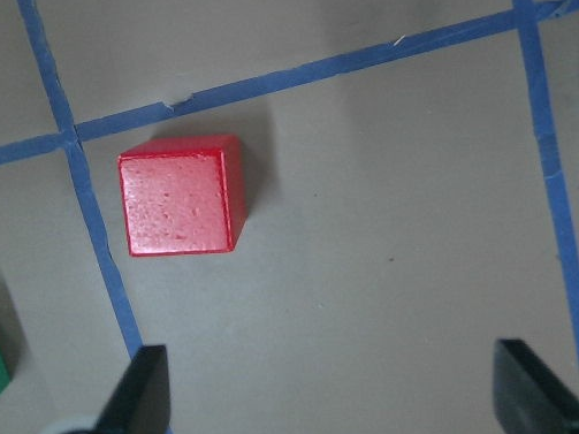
Homework: in the wrist camera image, how far above or below the gripper axis is the red block at (182, 183) (millimeters)?

41 up

depth of the red block at (182, 183)
Report lengths in millimeters. Leave out the unit.

237

If the gripper were to line up with the red block at (182, 183), would it shift left or right?

left

